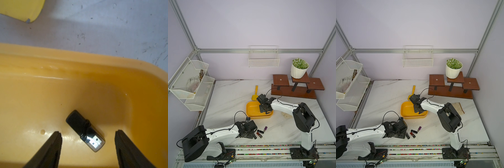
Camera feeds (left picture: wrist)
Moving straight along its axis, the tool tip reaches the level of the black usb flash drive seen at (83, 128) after 0.015m.
